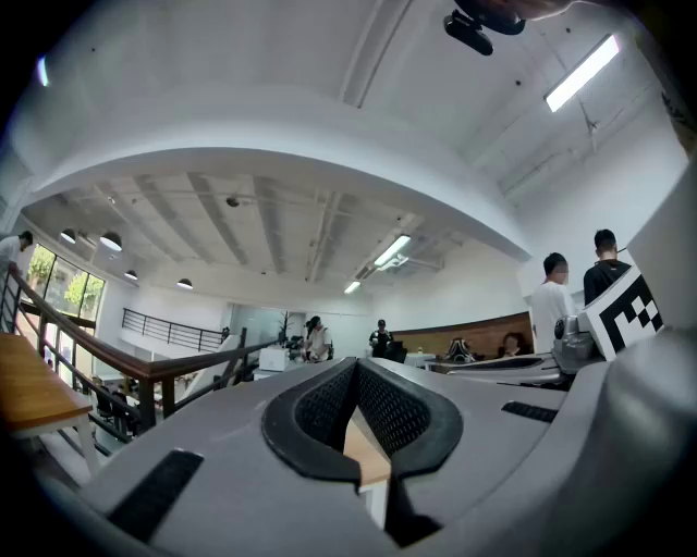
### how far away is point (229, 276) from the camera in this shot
5.532 m.

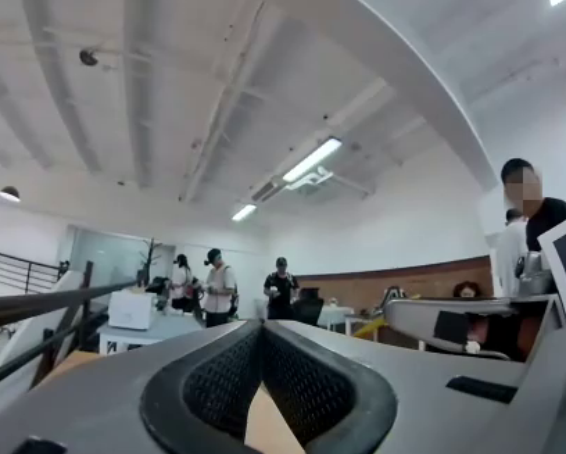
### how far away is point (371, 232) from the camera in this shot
3.680 m.

